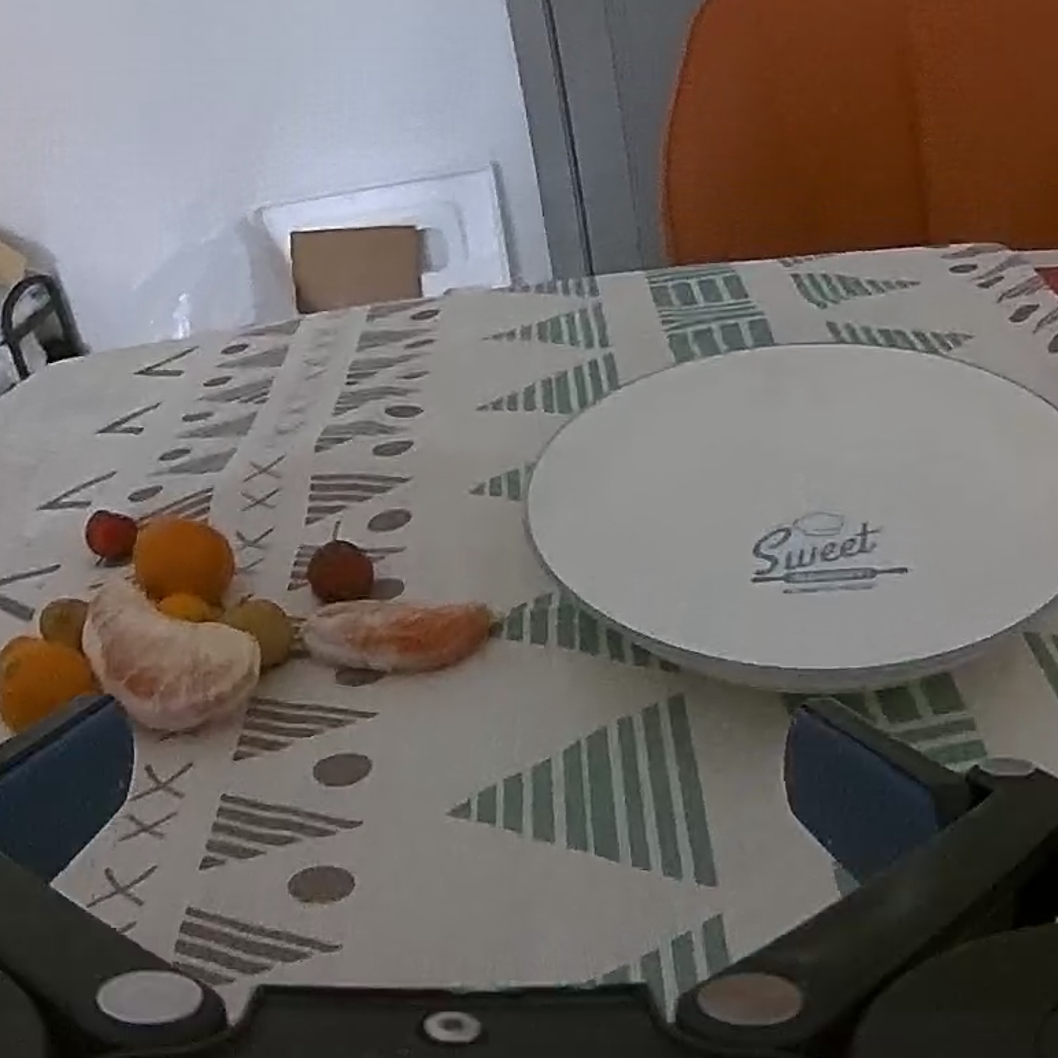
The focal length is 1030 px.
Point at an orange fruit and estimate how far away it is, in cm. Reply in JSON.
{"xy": [176, 551], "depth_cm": 38.3}
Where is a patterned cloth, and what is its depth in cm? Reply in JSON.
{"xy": [563, 806], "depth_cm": 27.8}
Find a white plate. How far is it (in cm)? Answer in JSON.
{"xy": [792, 514], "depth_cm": 36.8}
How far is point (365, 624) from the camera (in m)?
0.341
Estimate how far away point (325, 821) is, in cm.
29.0
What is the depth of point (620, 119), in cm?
169.0
